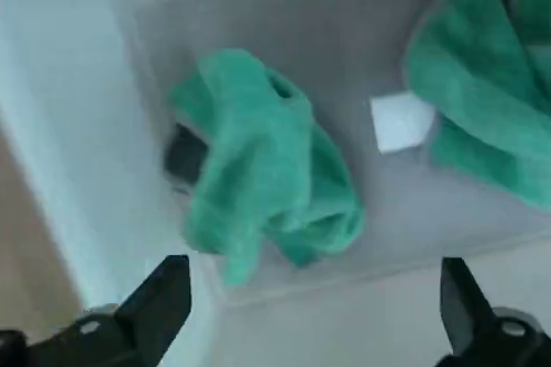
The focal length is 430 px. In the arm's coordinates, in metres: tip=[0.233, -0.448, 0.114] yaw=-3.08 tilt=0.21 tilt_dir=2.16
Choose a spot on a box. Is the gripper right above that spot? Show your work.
Box: pixel (350, 289)
Spot straight below the gripper: (312, 186)
Gap right in the picture ≈ 0.024 m
Gap up in the picture ≈ -0.103 m
Picture right, in the arm's axes = (cos(yaw), sin(yaw)) = (cos(-3.08), sin(-3.08)) = (-0.998, -0.062)
Picture up, in the arm's axes = (-sin(yaw), cos(yaw)) = (0.062, -0.998)
Move = gap right × picture right + gap up × picture up = 0.024 × (-0.998, -0.062) + (-0.103) × (0.062, -0.998) = (-0.030, 0.101) m
New position = tip + move = (0.233, -0.448) + (-0.030, 0.101) = (0.203, -0.347) m
Distance to move = √((-0.030)² + 0.101²) = 0.105 m
Lined up (within 0.02 m)? 0.105 ≥ 0.02, so no
